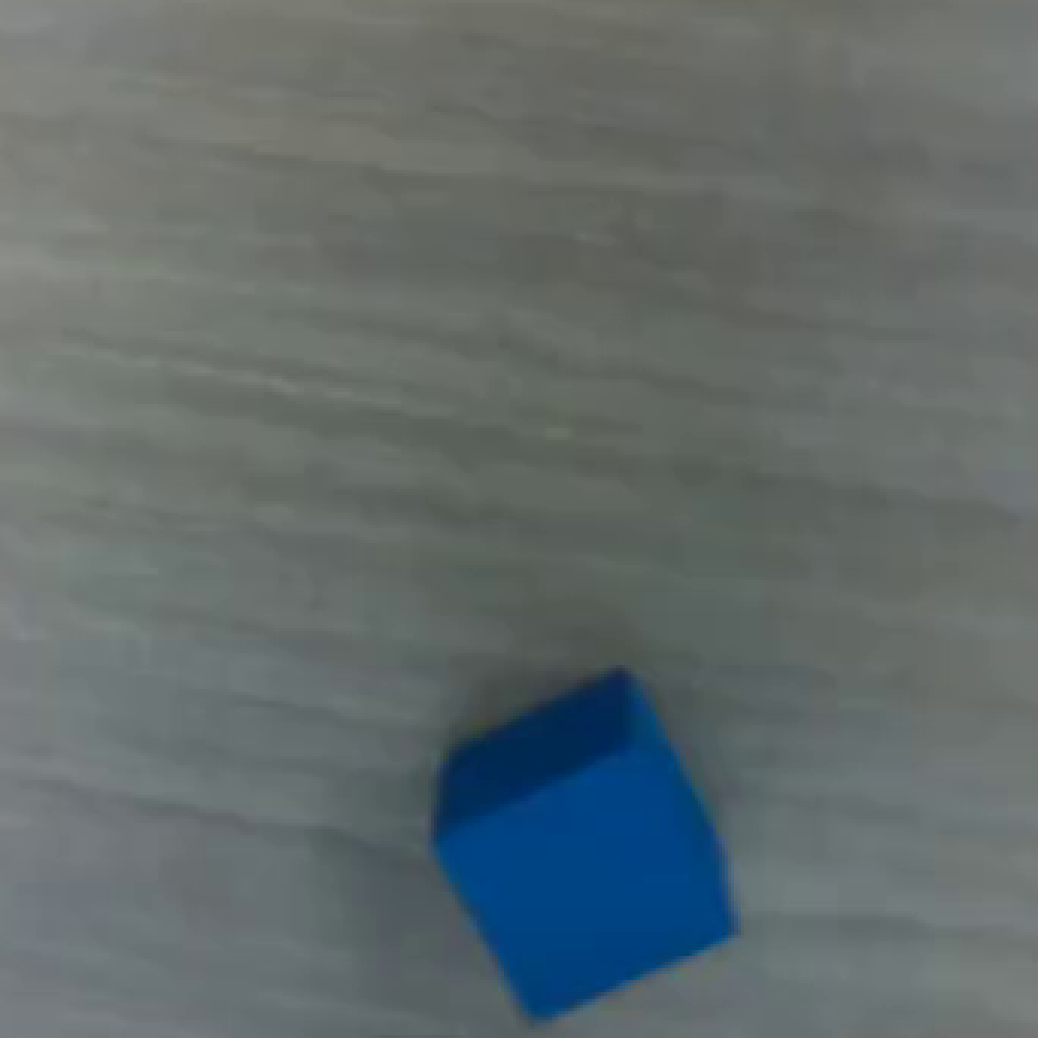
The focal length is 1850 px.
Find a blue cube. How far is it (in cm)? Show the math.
Location: (578, 851)
Endpoints: (515, 720), (642, 975)
Apparent span = √((642 − 515)² + (975 − 720)²) = 285 px
True span ≈ 3.3 cm
Distance from the camera = focal length × true span ÷ apparent span = 1850 × 3.3 ÷ 285 = 21.4 cm
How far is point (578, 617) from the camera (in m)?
0.221
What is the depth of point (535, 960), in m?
0.205
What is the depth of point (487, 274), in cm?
21.1
